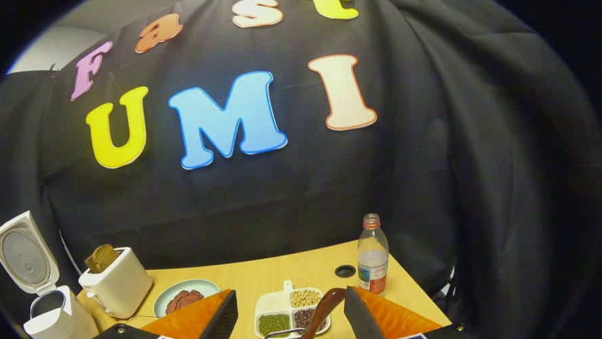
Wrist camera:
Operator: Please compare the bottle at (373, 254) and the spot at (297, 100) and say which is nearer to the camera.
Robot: The bottle at (373, 254).
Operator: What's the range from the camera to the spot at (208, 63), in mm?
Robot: 620mm.
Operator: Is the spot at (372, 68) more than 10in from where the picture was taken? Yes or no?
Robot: Yes.
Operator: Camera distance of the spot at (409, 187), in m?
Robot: 0.678m.
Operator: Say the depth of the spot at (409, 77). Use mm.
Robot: 644mm.
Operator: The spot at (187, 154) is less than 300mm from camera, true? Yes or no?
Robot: No.
